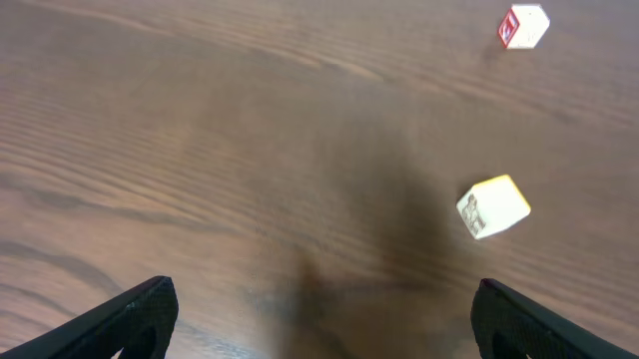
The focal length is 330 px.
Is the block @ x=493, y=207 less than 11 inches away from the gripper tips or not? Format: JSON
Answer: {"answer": true}
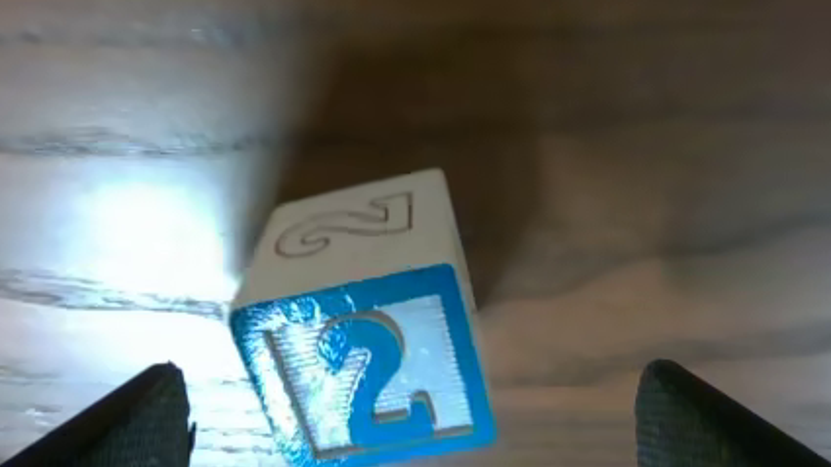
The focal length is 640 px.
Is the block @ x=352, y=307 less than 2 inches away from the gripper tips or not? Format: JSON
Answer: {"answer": true}
